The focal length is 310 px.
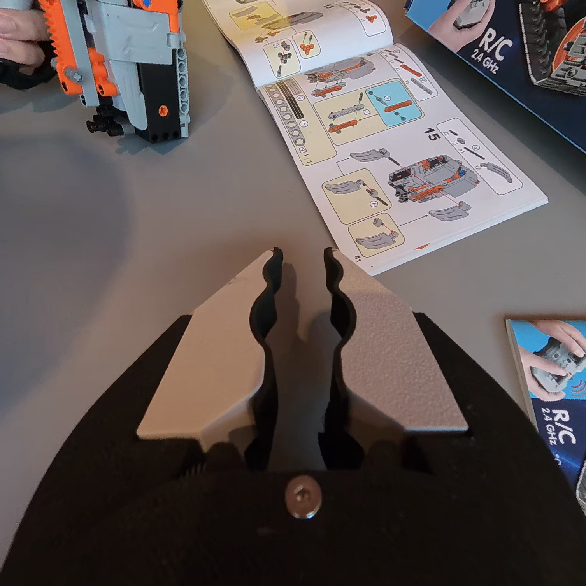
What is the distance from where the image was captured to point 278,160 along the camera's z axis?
214 mm

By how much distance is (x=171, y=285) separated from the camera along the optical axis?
0.601ft

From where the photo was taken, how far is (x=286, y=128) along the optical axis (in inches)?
8.46

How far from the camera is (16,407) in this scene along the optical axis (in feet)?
0.54

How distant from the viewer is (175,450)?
0.207 feet

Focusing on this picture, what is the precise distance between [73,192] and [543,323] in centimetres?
29.4

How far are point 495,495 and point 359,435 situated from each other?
28 mm

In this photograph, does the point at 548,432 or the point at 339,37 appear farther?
the point at 339,37

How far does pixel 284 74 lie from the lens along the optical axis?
9.65 inches

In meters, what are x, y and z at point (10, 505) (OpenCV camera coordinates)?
(-0.122, 0.091, 0.147)

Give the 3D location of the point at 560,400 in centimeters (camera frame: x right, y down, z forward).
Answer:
(11.6, 4.6, 13.3)

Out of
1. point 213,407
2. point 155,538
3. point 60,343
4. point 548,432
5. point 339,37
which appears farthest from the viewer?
point 339,37

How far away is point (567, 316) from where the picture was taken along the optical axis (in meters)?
0.15

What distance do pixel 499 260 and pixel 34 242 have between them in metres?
0.28

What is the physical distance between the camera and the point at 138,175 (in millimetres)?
222

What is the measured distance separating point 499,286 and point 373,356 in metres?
0.12

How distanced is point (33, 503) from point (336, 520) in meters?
0.05

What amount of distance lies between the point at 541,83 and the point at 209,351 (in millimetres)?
230

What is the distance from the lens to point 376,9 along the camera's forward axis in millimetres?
247

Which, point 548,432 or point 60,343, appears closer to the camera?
point 548,432

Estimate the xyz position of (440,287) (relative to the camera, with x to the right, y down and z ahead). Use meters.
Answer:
(0.079, -0.004, 0.163)

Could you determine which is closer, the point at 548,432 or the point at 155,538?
the point at 155,538

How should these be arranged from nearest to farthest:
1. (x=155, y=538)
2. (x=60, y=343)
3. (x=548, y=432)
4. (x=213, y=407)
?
(x=155, y=538) → (x=213, y=407) → (x=548, y=432) → (x=60, y=343)
